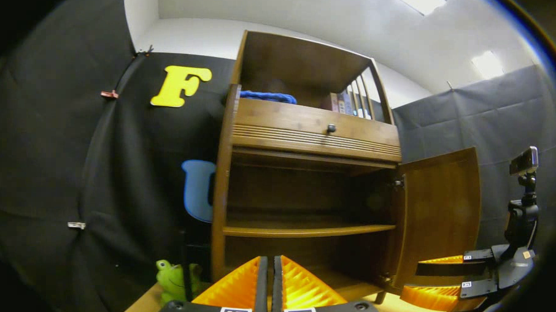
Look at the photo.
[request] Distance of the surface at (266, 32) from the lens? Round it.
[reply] 66 cm.
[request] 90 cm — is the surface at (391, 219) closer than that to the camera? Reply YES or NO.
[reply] YES
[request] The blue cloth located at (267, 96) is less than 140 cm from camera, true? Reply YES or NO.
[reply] YES
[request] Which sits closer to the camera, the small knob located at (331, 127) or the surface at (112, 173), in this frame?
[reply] Pretty sure it's the small knob located at (331, 127).
